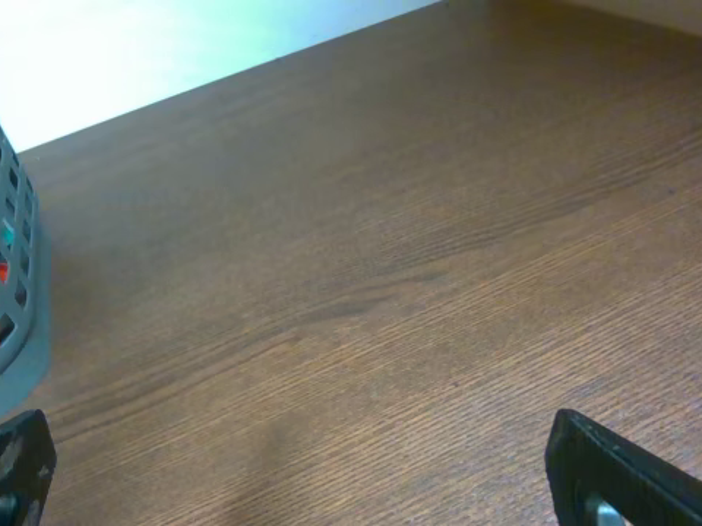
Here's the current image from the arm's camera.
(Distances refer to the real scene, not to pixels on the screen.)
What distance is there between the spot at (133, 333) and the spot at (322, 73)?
38 cm
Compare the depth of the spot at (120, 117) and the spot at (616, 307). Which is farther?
the spot at (120, 117)
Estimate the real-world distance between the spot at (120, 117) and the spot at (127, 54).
7 cm
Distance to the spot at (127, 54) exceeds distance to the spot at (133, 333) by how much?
21 cm
